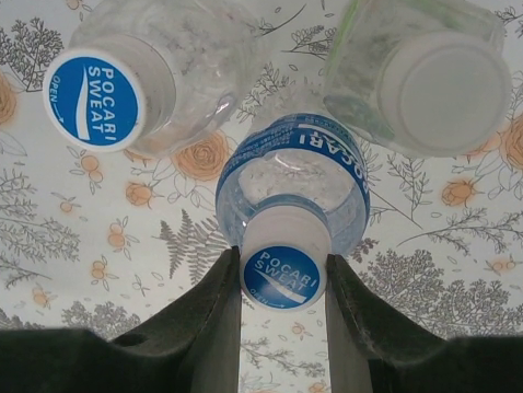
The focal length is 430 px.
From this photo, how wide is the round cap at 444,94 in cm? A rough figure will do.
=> 4 cm
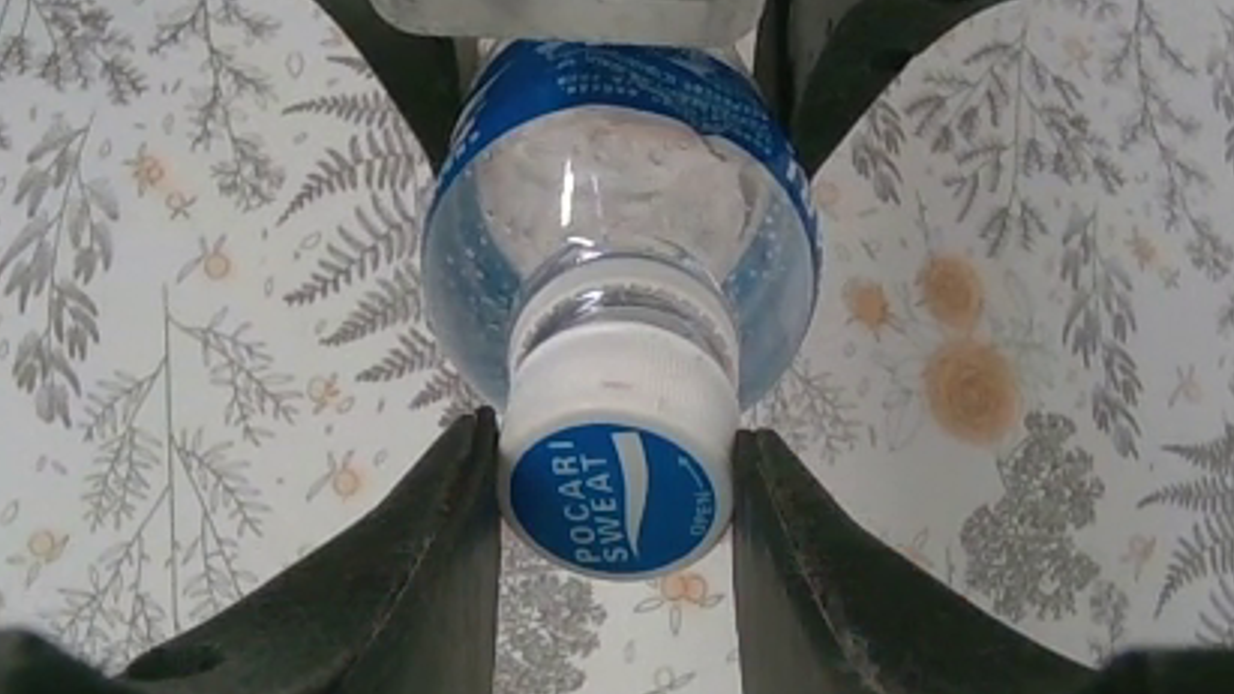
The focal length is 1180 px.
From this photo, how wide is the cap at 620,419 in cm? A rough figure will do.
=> 3 cm
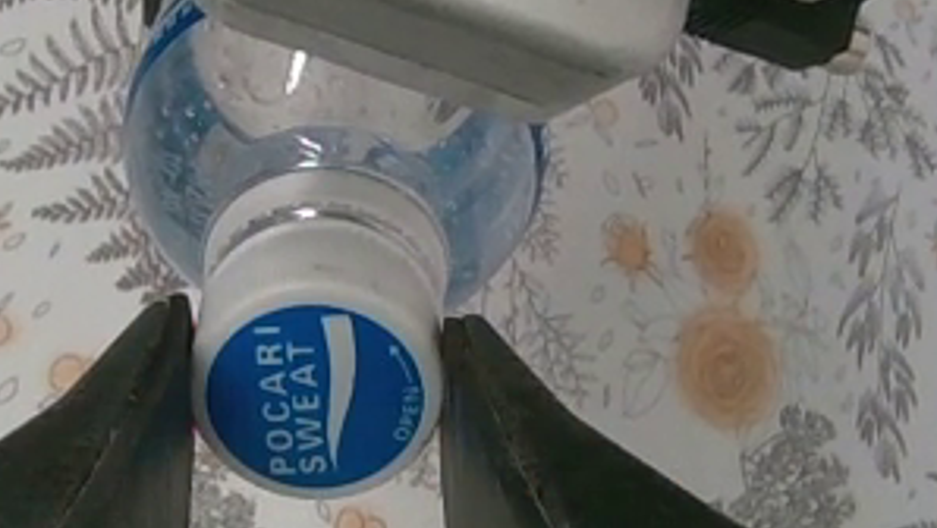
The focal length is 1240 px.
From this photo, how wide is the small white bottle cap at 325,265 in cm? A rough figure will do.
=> 3 cm
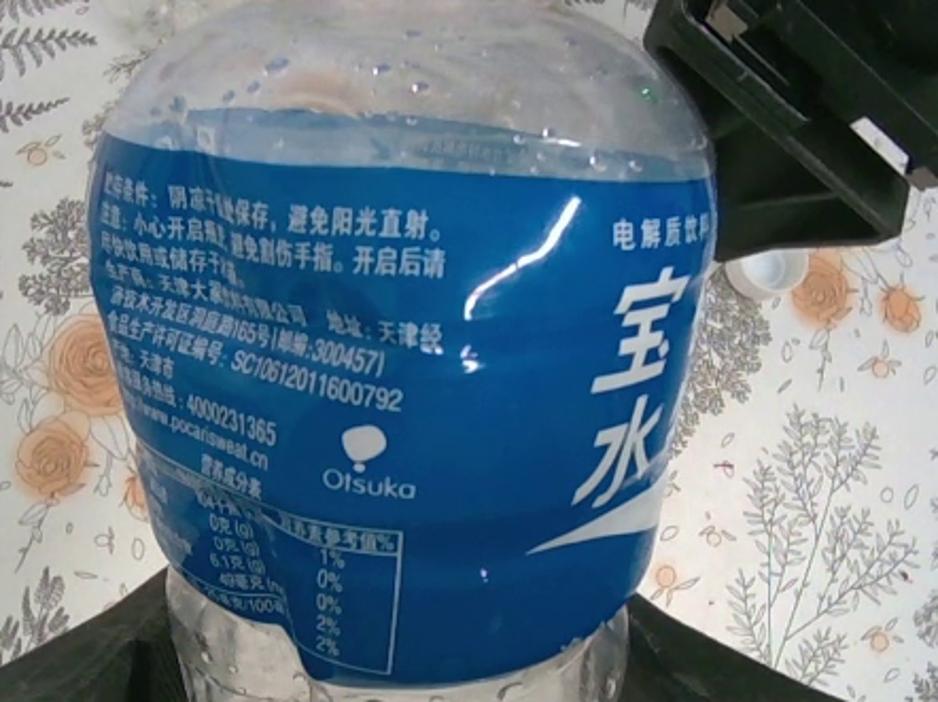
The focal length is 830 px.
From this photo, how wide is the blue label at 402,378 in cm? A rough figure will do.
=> 5 cm
